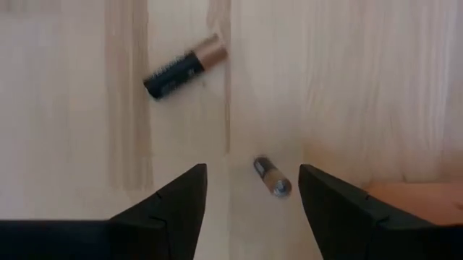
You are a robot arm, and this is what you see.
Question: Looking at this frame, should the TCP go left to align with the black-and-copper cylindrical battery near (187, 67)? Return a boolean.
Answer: true

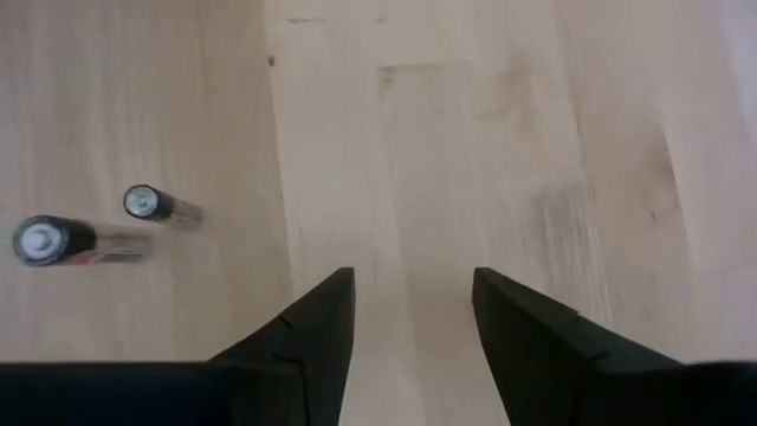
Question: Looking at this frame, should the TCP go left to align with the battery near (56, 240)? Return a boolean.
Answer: true

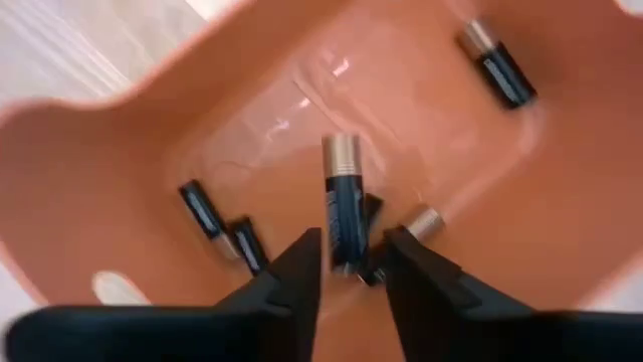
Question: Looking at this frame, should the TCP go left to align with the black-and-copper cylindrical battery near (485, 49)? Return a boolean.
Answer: false

